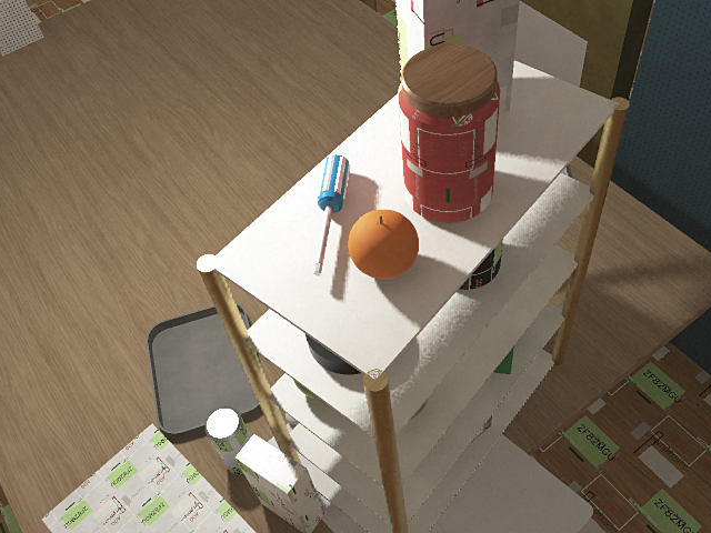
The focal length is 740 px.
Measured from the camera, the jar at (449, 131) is 59.5 cm away.
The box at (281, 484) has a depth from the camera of 94.0 cm.
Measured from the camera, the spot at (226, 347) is 127.9 cm away.
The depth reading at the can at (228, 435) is 103.5 cm.
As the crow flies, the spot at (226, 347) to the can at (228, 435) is 26.6 cm.
